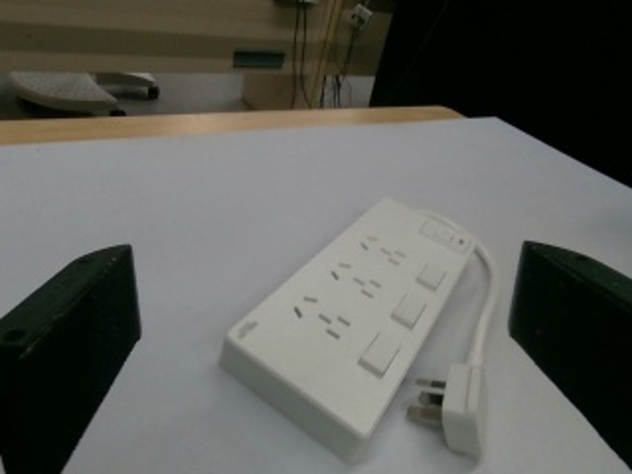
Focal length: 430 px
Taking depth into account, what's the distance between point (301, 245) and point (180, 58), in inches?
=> 51.3 inches.
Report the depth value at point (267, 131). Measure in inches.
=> 19.5 inches.
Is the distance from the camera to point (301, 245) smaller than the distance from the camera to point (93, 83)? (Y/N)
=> Y.
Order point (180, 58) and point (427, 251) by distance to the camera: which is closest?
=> Point (427, 251).
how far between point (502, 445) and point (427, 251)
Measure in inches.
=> 5.3 inches.
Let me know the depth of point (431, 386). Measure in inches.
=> 9.3 inches.
